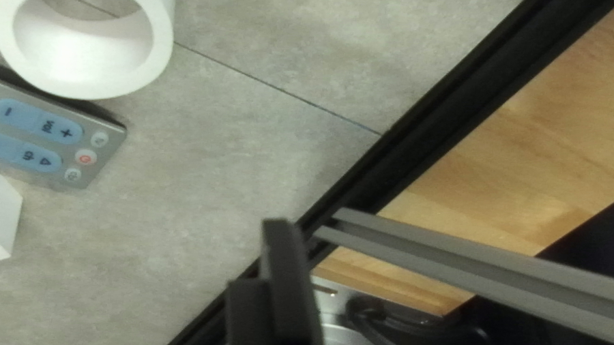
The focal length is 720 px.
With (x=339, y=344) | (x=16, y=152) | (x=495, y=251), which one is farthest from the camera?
(x=339, y=344)

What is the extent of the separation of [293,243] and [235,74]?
21.2cm

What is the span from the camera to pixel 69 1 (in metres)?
0.303

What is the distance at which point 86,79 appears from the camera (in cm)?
28.7

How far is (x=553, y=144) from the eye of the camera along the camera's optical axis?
1.299ft

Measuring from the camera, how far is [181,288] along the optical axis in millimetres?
464

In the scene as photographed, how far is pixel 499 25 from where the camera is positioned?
333 millimetres

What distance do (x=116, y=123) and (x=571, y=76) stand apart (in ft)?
0.700

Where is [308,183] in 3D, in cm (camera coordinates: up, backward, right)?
(-0.6, -39.9, 0.0)

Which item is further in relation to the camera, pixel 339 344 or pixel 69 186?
pixel 339 344

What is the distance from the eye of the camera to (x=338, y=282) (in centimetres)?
47.2

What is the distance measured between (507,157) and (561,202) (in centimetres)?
5.6

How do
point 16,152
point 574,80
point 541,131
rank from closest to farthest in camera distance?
point 16,152, point 574,80, point 541,131

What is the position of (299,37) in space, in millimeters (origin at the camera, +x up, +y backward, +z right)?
(59, -328, -4)

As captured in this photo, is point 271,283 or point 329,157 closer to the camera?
point 271,283

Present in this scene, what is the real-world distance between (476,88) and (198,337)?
262mm

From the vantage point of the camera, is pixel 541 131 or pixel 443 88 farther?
pixel 541 131

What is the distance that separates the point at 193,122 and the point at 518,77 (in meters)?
0.150

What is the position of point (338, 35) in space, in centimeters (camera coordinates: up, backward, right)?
(5.9, -32.9, 1.3)

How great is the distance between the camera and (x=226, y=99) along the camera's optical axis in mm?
350

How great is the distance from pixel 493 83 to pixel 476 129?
0.049 metres

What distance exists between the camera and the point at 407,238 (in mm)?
337

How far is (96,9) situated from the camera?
0.307 m
